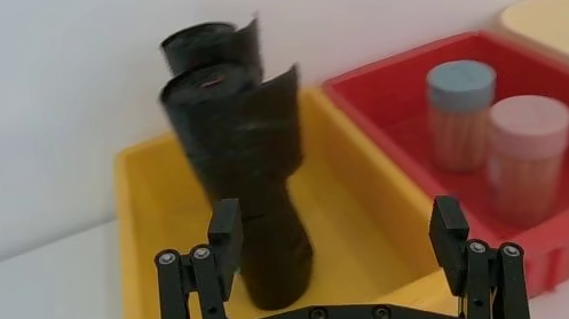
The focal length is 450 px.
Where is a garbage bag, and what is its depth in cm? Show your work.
Position in the image: (251, 193)
Opposite edges: (201, 183), (302, 137)
Size in pixels = √((302 - 201)² + (183 - 137)²) = 111 px
True size ≈ 6.5 cm
Distance = focal length · true size / size in pixels = 450 · 6.5 / 111 = 26.4 cm
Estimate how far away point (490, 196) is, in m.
0.378
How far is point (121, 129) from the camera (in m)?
0.392
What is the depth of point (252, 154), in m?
0.250
